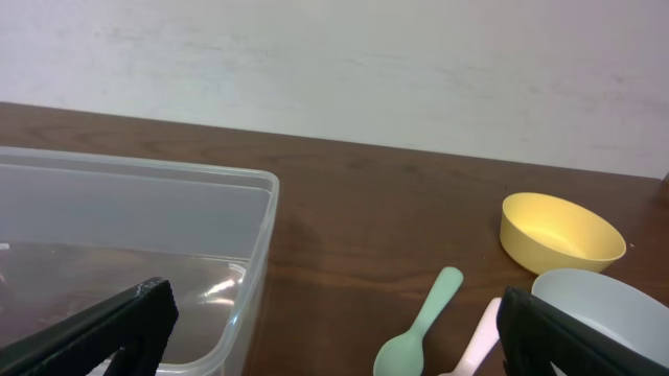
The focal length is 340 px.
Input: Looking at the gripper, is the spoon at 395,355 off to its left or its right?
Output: My answer: right.
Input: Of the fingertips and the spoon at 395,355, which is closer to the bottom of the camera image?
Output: The spoon at 395,355 is nearer the bottom of the camera image than the fingertips.
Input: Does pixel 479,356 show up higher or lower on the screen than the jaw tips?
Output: Pixel 479,356 is lower in the picture.
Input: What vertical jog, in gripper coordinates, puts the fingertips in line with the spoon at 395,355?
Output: The up/down move of the end effector in its own frame that lines it up with the spoon at 395,355 is 6.1 inches down.
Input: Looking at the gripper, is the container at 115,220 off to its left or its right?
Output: My answer: left.
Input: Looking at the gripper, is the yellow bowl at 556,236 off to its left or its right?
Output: My answer: right.
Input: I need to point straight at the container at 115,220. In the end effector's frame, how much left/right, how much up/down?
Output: To line the gripper up with the container at 115,220 in its own frame, it should move 8.1 inches to the left and 3.6 inches down.
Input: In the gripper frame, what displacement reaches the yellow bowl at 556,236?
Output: Move the gripper 10.8 inches to the right, 6.2 inches down and 11.1 inches forward.
